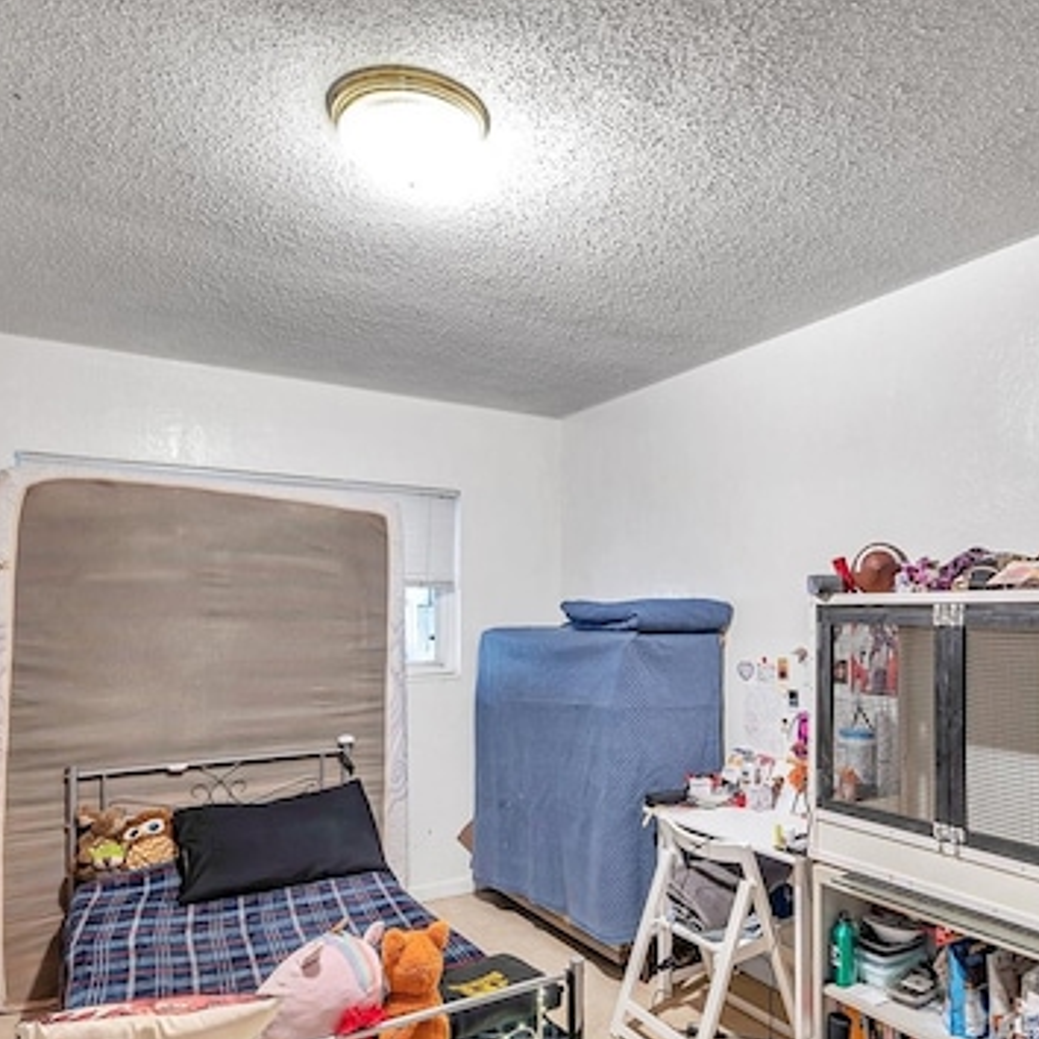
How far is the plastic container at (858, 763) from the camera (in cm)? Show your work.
Endpoints: (856, 724), (856, 802)
True span ≈ 23.9 cm
Span in the image = 802 - 724 = 78 px
Focal length ≈ 840 px
Distance = focal length × true span / span in the image = 840 × 23.9 / 78 = 257.4 cm
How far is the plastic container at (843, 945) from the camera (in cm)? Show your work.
Endpoints: (843, 913), (845, 987)
True span ≈ 22.5 cm
Span in the image = √((845 - 843)² + (987 - 913)²) = 74 px
Distance = focal length × true span / span in the image = 840 × 22.5 / 74 = 255.4 cm
